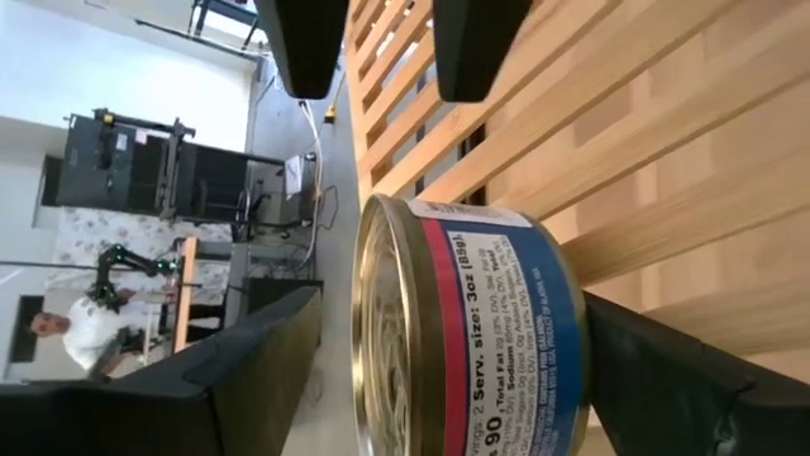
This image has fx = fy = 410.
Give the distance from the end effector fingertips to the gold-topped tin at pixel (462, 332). about 27mm
